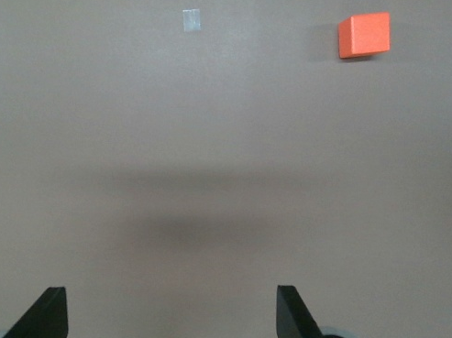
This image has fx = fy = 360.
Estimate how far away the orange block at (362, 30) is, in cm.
45.4
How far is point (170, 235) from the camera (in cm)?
55.7
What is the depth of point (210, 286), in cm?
56.8
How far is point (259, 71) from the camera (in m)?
0.51
